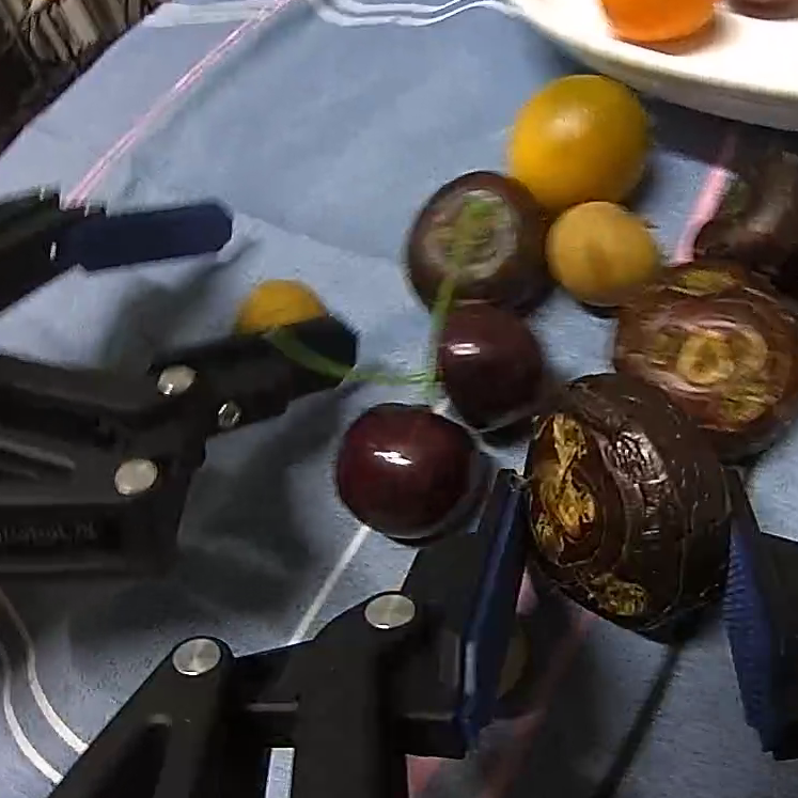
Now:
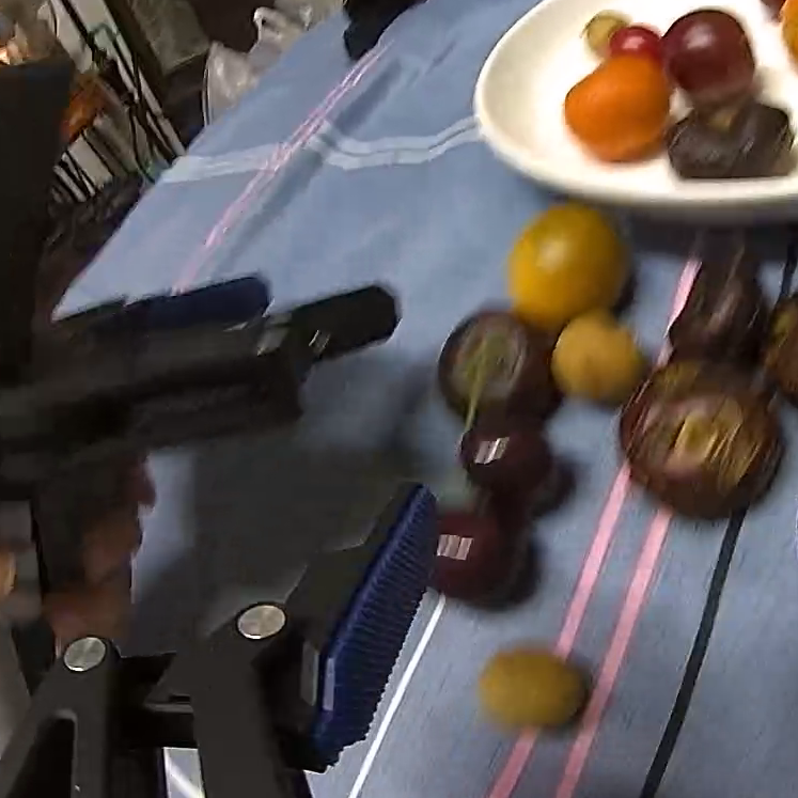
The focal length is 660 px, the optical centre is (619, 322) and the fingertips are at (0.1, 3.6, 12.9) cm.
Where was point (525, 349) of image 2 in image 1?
[515, 230]
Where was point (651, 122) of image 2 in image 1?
[693, 10]
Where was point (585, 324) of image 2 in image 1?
[592, 211]
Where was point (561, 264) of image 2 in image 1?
[574, 136]
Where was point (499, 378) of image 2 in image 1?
[481, 257]
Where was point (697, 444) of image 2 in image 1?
[708, 367]
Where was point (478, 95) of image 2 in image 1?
out of view
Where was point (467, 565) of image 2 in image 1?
[413, 483]
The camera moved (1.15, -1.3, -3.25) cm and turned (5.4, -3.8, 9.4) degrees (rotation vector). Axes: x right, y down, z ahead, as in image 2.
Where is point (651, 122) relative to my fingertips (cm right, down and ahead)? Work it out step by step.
Same point in image 1: (693, 10)
Lens distortion: too large to triangulate
Depth by eye ≈ 24.0 cm
Right of the camera ≈ 1.2 cm
Down from the camera ≈ -7.5 cm
Offset = (right, down, depth) - fingertips = (1.2, -7.5, 24.0) - (0.1, 3.6, 12.9) = (1.1, -11.1, 11.1) cm
Is that point where the fingertips would close? no
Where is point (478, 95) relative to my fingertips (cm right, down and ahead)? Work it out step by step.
Same point in image 1: out of view, so can't triangulate
Depth by eye ≈ 27.2 cm
Right of the camera ≈ -6.2 cm
Down from the camera ≈ -9.9 cm
Offset = (right, down, depth) - fingertips = (-6.2, -9.9, 27.2) - (0.1, 3.6, 12.9) = (-6.3, -13.5, 14.3) cm
Is that point where the fingertips would close? no
